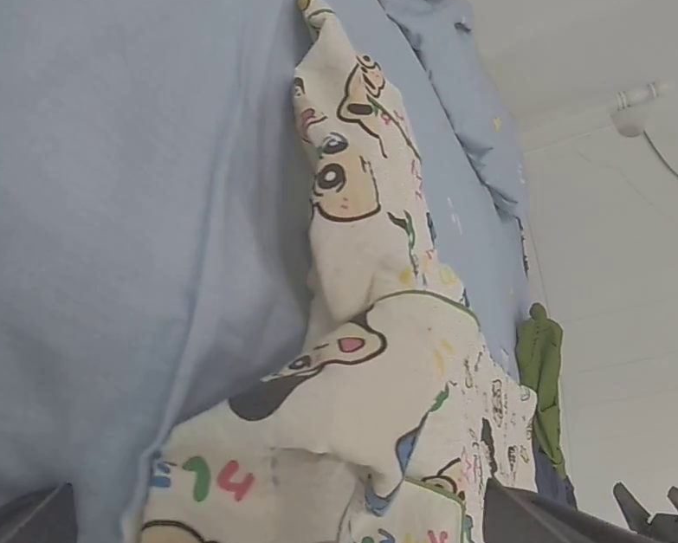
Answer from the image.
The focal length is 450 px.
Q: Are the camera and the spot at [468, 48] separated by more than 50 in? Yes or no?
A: No.
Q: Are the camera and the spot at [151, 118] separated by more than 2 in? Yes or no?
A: Yes.
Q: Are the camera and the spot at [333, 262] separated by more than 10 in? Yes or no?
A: No.
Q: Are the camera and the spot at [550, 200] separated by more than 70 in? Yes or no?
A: No.
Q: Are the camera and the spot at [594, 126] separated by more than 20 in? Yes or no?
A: Yes.
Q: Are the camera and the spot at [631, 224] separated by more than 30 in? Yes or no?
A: Yes.
